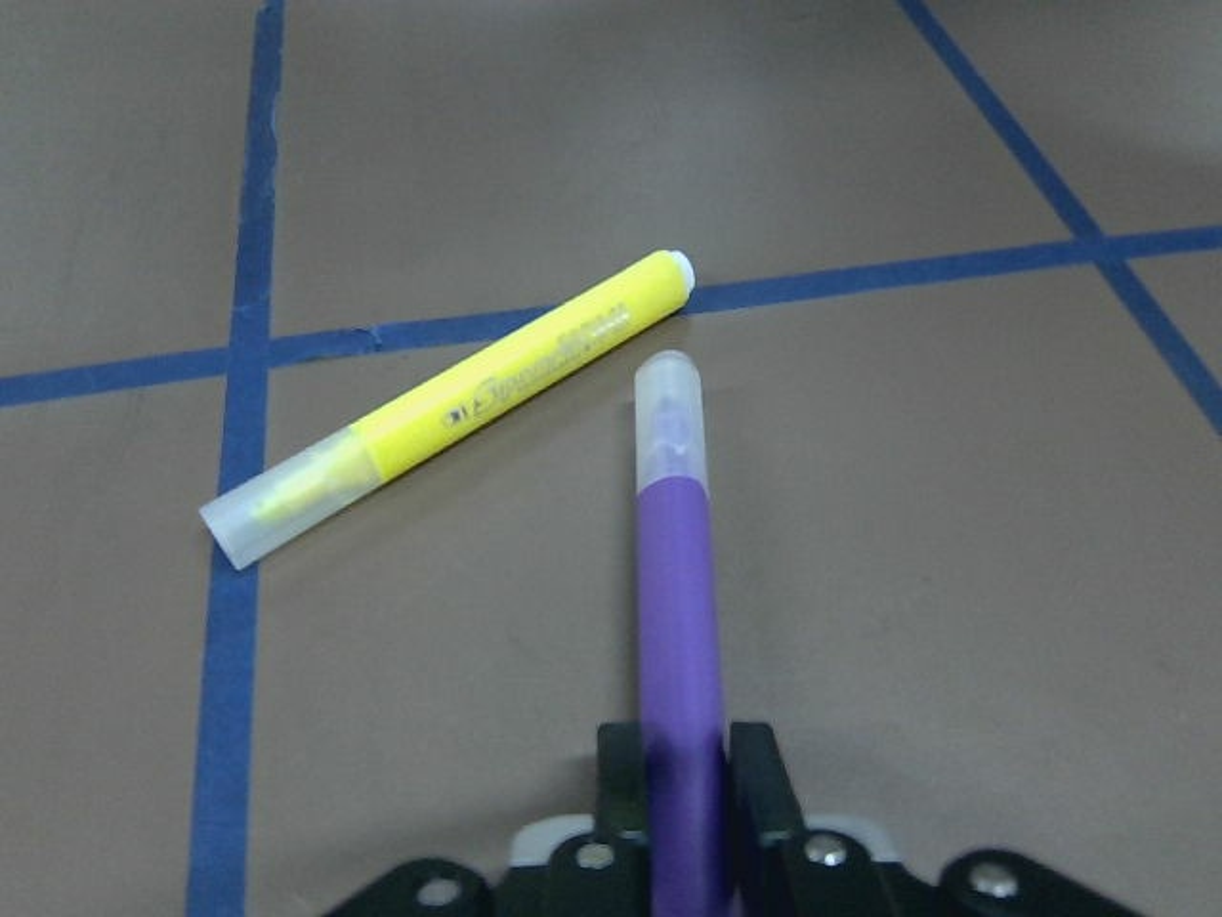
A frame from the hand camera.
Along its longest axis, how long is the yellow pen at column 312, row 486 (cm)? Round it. 13cm
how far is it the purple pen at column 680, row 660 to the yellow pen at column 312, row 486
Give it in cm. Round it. 9cm
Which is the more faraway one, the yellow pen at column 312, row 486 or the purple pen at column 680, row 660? the yellow pen
